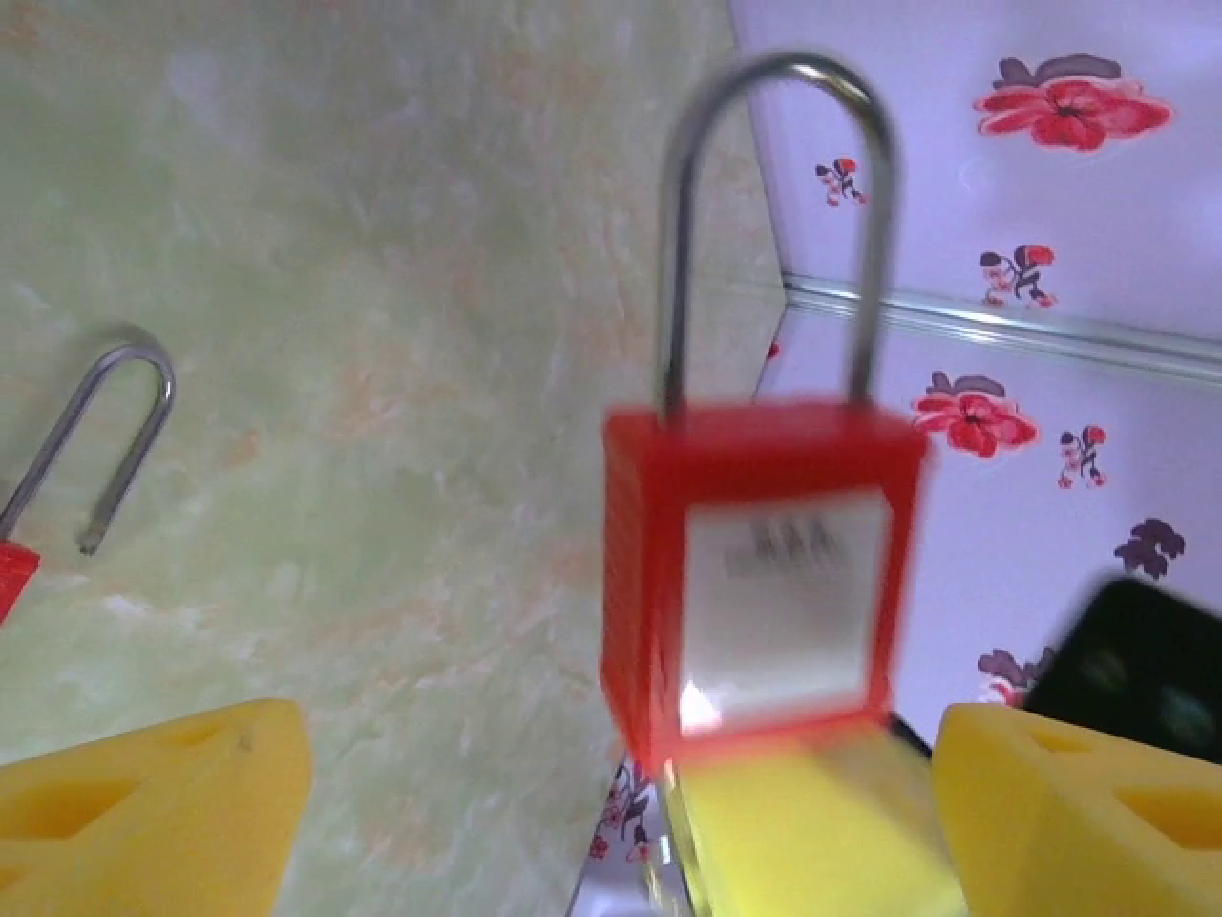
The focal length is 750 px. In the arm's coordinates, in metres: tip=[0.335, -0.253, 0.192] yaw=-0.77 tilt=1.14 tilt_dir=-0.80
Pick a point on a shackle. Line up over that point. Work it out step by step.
Shackle: pixel (149, 352)
Where the gripper would land: (619, 692)
Offset right in the image ≈ 0.056 m, after correcting for the viewing angle (in raw pixels, the point is left of the landing spot)
Offset up in the image ≈ -0.007 m, after correcting for the viewing angle (in raw pixels, the point is above the landing spot)
Image right, in the arm's axes = (cos(yaw), sin(yaw)) = (cos(-0.77), sin(-0.77)) = (0.718, -0.696)
Image up, in the arm's axes = (-sin(yaw), cos(yaw)) = (0.696, 0.718)
Move = offset right × image right + offset up × image up = 0.056 × (0.718, -0.696) + (-0.007) × (0.696, 0.718) = (0.035, -0.044) m
New position = tip + move = (0.335, -0.253) + (0.035, -0.044) = (0.370, -0.297) m
Length of the move = √(0.035² + (-0.044)²) = 0.056 m
Lined up before moving (within 0.02 m)? 0.056 ≥ 0.02, so no
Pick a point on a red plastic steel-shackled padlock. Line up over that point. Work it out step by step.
Red plastic steel-shackled padlock: pixel (757, 524)
Where the gripper would land: (619, 692)
Offset right in the image ≈ 0.012 m
Offset up in the image ≈ 0.022 m
Image right, in the arm's axes = (cos(yaw), sin(yaw)) = (cos(-0.77), sin(-0.77)) = (0.718, -0.696)
Image up, in the arm's axes = (-sin(yaw), cos(yaw)) = (0.696, 0.718)
Move = offset right × image right + offset up × image up = 0.012 × (0.718, -0.696) + 0.022 × (0.696, 0.718) = (0.024, 0.007) m
New position = tip + move = (0.335, -0.253) + (0.024, 0.007) = (0.359, -0.246) m
Length of the move = √(0.024² + 0.007²) = 0.025 m
Lined up before moving (within 0.02 m)? 0.025 ≥ 0.02, so no
